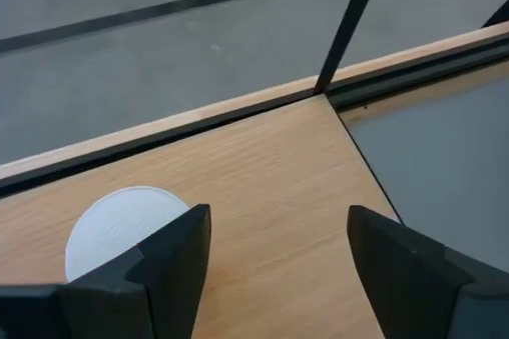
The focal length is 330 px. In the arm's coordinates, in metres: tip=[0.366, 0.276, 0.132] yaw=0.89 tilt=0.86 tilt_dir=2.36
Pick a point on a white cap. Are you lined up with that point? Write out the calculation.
White cap: at (113, 230)
Spot straight below the gripper: (255, 264)
Offset right in the picture ≈ -0.058 m
Offset up in the picture ≈ -0.001 m
Picture right, in the arm's axes = (cos(yaw), sin(yaw)) = (cos(0.89), sin(0.89)) = (0.629, 0.777)
Picture up, in the arm's axes = (-sin(yaw), cos(yaw)) = (-0.777, 0.629)
Move = offset right × picture right + offset up × picture up = -0.058 × (0.629, 0.777) + (-0.001) × (-0.777, 0.629) = (-0.036, -0.046) m
New position = tip + move = (0.366, 0.276) + (-0.036, -0.046) = (0.330, 0.230) m
Distance to move = √((-0.036)² + (-0.046)²) = 0.058 m
Lined up (within 0.02 m)? 0.058 ≥ 0.02, so no
